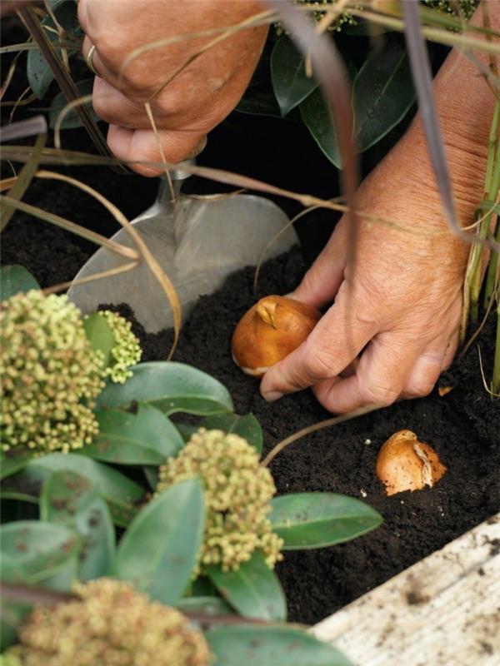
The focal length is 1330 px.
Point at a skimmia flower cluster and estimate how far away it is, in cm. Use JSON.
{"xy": [227, 498], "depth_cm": 49.1}
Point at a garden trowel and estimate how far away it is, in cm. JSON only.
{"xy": [184, 250], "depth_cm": 72.6}
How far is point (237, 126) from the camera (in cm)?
82.0
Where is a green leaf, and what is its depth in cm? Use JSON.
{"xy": [169, 389], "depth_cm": 55.2}
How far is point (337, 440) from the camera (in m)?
0.675
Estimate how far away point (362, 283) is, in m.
0.654
